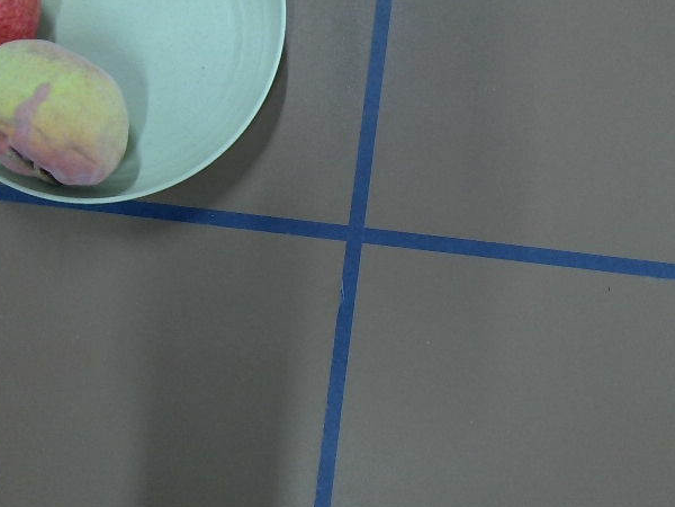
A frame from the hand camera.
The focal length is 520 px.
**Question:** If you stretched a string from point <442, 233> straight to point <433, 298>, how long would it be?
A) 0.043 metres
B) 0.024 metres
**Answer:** A)

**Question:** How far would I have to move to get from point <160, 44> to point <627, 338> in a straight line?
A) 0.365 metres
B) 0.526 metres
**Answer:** A)

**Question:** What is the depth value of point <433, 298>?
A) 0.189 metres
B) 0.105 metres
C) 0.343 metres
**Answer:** C)

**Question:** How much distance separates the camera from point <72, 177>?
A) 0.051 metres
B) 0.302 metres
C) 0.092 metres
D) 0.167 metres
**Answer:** B)

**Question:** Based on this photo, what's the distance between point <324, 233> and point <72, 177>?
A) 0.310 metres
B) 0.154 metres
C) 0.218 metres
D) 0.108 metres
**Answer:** B)

